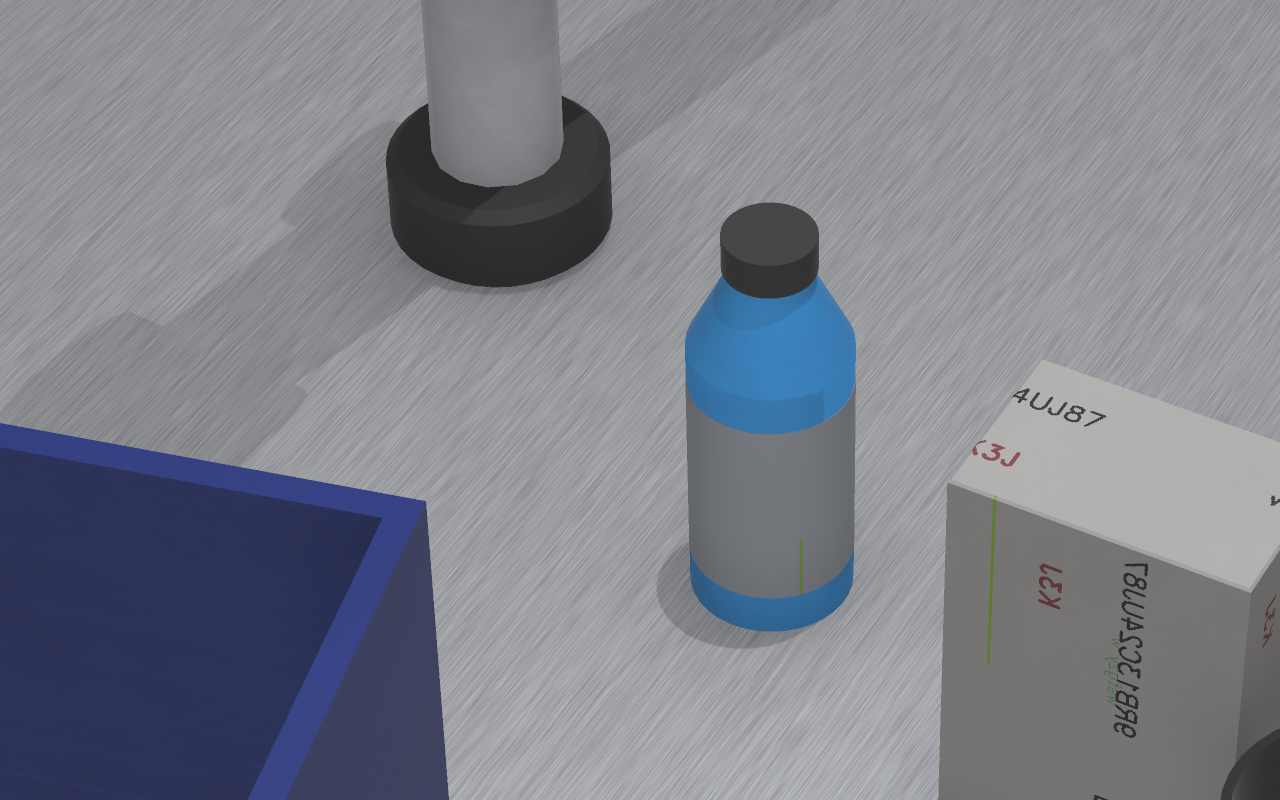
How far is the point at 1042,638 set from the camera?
1295 millimetres

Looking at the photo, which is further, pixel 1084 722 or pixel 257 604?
pixel 1084 722

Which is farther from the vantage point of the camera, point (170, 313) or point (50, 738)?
point (170, 313)

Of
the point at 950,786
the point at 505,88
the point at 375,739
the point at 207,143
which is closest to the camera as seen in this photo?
the point at 375,739

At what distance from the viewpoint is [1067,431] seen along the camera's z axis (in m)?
1.29

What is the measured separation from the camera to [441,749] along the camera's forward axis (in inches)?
48.53

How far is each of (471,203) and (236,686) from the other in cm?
36.0

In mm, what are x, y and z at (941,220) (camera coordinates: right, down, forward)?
(106, -63, 1597)

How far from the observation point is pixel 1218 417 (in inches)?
59.72

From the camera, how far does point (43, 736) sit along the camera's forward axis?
126.8 centimetres

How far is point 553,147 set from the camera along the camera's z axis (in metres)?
1.57

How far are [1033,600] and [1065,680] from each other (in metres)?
0.03

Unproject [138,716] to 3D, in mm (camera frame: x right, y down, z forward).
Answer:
(-139, 87, 1250)

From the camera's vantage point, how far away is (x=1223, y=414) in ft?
4.98

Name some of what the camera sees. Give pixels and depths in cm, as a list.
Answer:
- bottle (770,429): 138.8 cm

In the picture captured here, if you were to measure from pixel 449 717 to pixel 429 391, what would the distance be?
0.15 metres

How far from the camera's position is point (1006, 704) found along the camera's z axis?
1.32 meters

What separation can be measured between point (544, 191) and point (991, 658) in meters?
0.32
